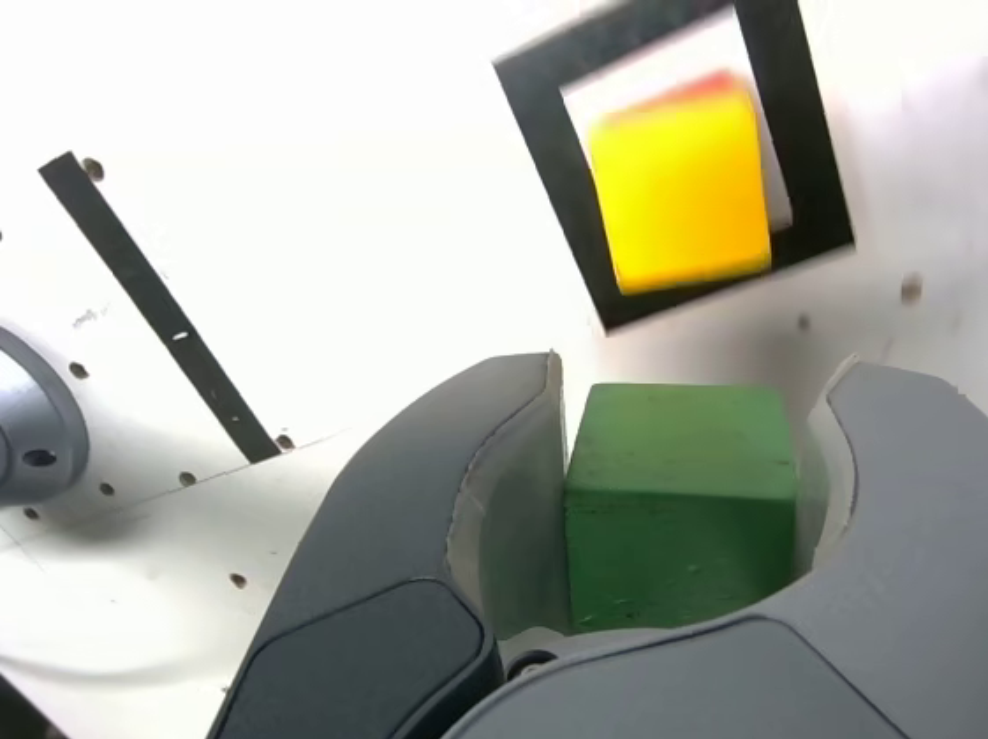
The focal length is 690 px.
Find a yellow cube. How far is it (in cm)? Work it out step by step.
Position in the image: (682, 190)
Edges: (597, 199), (761, 166)
Apparent size = sqrt((761 - 597)^2 + (199 - 166)^2) = 167 px
True size ≈ 4.0 cm
Distance from the camera = focal length * true size / apparent size = 690 * 4.0 / 167 = 16.5 cm
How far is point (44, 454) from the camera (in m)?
0.331
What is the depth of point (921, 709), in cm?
5.4
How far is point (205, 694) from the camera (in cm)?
43.5
